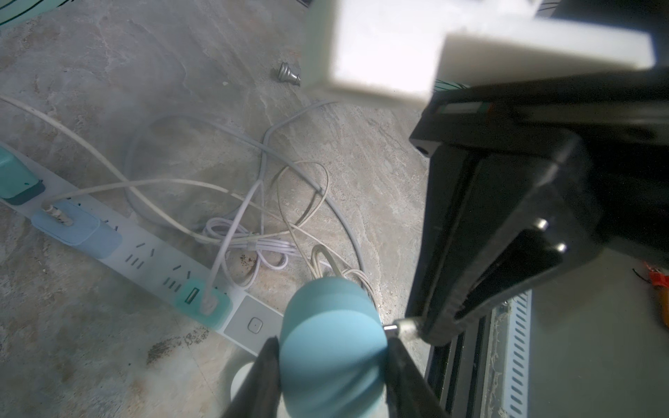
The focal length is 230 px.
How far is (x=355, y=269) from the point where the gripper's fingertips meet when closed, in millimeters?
231

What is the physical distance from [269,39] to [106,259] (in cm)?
44.4

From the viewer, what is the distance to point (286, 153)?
14.48 inches

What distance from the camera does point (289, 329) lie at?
0.082 metres

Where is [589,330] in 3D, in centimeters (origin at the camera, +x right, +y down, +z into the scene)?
(44.0, 18.4, 39.5)

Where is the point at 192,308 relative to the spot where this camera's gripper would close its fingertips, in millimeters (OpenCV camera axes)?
(-118, 26, 106)

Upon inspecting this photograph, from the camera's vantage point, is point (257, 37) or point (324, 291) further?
point (257, 37)

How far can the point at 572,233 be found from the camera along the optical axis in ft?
0.263

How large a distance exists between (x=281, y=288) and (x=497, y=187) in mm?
258

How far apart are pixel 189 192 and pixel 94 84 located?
20.3 centimetres

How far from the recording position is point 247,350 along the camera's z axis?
0.229 meters

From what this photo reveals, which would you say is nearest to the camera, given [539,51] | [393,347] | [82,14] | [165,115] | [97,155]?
[539,51]

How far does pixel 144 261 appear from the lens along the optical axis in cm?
23.4

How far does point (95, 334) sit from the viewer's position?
0.225 meters

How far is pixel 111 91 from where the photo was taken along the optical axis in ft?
1.071

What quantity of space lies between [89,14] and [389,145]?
1.716 feet

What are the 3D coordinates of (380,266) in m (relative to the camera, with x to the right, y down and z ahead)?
(0.072, 0.072, 0.336)

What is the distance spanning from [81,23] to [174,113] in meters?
0.208

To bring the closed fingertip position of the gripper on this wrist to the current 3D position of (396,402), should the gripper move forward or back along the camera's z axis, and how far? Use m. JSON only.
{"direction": "back", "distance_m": 0.020}

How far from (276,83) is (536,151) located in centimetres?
43.3

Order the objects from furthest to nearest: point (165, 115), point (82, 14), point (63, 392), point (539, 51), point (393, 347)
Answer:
point (82, 14)
point (165, 115)
point (63, 392)
point (393, 347)
point (539, 51)

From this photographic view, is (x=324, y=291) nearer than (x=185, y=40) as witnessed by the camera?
Yes

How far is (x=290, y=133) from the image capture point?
0.385m

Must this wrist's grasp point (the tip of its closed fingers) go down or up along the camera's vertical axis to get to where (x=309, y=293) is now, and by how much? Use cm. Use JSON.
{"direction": "up", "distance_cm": 2.1}

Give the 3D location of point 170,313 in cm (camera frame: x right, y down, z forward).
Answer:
(-16.8, 9.9, 24.7)

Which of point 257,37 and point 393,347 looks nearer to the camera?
point 393,347

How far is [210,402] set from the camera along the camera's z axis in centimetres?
22.9
